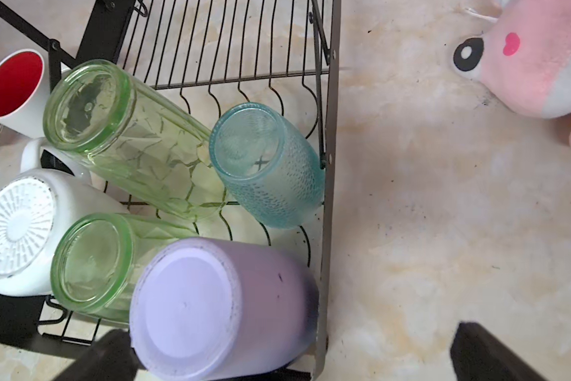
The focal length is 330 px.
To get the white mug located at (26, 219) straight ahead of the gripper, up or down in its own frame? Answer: down
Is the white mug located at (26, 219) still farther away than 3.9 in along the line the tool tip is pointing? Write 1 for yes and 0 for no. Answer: 1
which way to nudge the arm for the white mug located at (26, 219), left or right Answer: left
